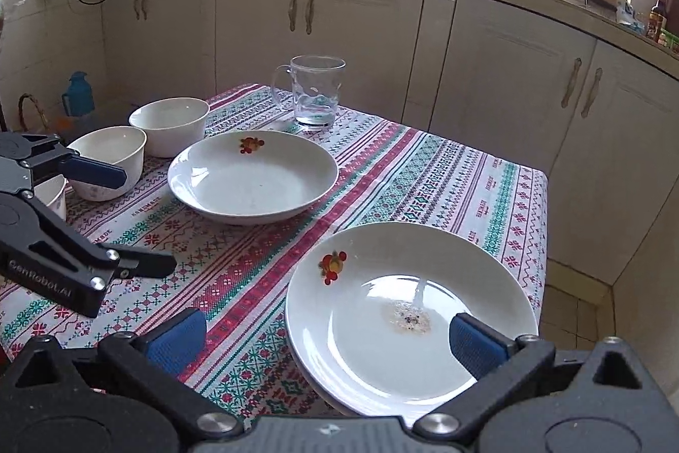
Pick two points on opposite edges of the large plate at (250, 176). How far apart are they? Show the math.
True size ≈ 17.9 cm
Edge pixels: (168, 177), (337, 177)
Apparent size = 337 − 168 = 169 px
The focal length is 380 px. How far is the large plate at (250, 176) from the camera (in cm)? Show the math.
Distance from the camera = focal length × true size / apparent size = 380 × 17.9 / 169 = 40.2 cm
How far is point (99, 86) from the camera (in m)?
1.611
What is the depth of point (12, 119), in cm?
123.8
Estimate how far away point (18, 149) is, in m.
0.189
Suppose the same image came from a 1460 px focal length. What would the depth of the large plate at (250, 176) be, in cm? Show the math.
Distance from the camera = focal length × true size / apparent size = 1460 × 17.9 / 169 = 154.6 cm
